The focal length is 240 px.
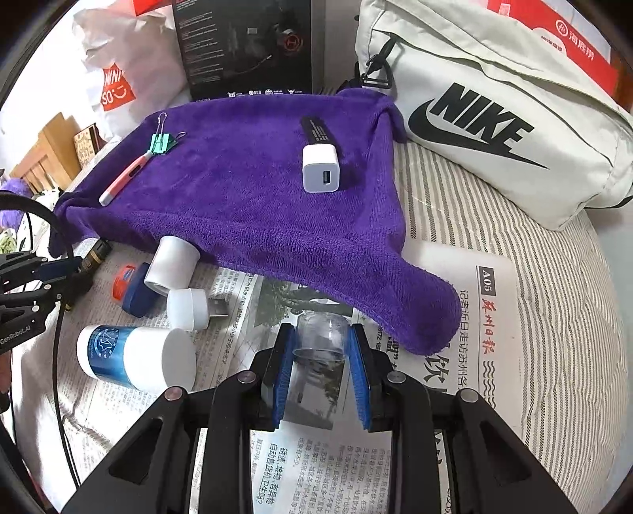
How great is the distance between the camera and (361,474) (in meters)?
0.09

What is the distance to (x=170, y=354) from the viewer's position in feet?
0.31

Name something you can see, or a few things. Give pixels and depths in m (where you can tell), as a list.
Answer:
- white tube (171, 265): 0.121 m
- small clear cup (323, 336)
- Nike bag (495, 115): 0.136 m
- striped bed cover (554, 277)
- small white USB lamp (194, 303): 0.114 m

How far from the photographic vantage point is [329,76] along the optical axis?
1.045 feet

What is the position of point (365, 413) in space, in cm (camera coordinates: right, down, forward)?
(1.4, 4.6, 6.7)

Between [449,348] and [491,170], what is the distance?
17.9 centimetres

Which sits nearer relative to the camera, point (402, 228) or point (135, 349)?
point (135, 349)

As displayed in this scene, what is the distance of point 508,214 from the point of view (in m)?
0.18

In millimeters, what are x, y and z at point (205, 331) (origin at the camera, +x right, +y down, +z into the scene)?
(-68, 36, 127)

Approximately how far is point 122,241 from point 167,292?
0.09 meters

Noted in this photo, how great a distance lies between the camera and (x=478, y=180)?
0.20m

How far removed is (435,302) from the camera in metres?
0.10

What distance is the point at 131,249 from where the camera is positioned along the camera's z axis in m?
0.16

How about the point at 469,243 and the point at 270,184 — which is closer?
the point at 469,243

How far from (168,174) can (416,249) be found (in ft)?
0.79

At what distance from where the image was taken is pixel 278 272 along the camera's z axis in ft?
0.43

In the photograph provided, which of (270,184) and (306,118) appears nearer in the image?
(270,184)

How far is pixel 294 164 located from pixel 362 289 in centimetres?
13.7
